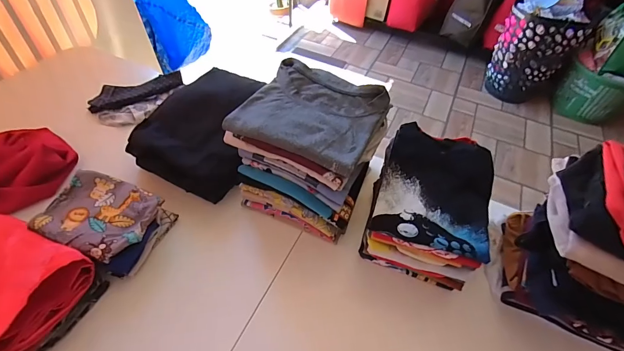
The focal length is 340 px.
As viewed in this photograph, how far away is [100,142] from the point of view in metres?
0.788

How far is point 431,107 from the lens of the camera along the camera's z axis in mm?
2143

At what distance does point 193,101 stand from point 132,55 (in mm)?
644

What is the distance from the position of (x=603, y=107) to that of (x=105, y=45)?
255.1cm

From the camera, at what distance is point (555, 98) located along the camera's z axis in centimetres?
213.8

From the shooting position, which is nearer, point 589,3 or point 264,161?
point 264,161

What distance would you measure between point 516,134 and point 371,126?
1.812 m

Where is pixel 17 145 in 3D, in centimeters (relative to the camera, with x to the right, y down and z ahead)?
(-62.2, -6.3, 70.9)

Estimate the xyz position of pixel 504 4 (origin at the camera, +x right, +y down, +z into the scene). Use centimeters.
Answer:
(123.5, -109.4, 215.2)

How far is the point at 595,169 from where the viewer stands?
1.537ft

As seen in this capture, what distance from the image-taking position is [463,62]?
2494mm

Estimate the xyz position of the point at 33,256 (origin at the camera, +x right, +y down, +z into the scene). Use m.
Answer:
(-0.418, 0.121, 0.503)

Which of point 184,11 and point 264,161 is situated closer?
point 264,161

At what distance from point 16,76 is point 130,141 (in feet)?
1.830

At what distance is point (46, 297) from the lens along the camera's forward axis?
465 mm

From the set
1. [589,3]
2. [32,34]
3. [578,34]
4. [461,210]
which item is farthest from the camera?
[589,3]

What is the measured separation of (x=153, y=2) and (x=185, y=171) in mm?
975

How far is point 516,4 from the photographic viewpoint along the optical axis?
6.295 ft

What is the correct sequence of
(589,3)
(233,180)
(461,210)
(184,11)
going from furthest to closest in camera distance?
(589,3), (184,11), (233,180), (461,210)

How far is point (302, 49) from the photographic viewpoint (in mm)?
2498

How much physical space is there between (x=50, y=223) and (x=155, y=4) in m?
1.029

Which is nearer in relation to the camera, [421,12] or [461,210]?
[461,210]

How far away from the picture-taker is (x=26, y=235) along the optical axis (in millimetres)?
526
